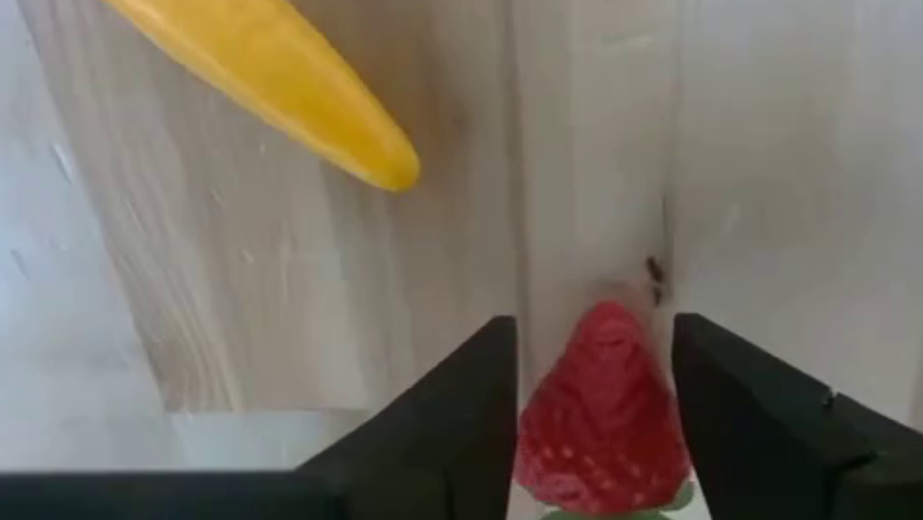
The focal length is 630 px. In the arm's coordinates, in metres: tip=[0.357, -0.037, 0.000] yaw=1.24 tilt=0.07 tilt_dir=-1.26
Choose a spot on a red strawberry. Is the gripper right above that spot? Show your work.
Red strawberry: pixel (591, 416)
Going straight down, the gripper lands at: (595, 337)
Error right in the image: about -0.001 m
Error up in the image: about -0.008 m
Image right, in the arm's axes = (cos(yaw), sin(yaw)) = (cos(1.24), sin(1.24)) = (0.325, 0.946)
Image up, in the arm's axes = (-sin(yaw), cos(yaw)) = (-0.946, 0.325)
Move = error right * image right + error up * image up = -0.001 * (0.325, 0.946) + (-0.008) * (-0.946, 0.325) = (0.007, -0.004) m
New position = tip + move = (0.357, -0.037) + (0.007, -0.004) = (0.364, -0.041) m
Distance to move = sqrt(0.007^2 + (-0.004)^2) = 0.008 m
Lined up (within 0.02 m)? 0.008 < 0.02, so yes
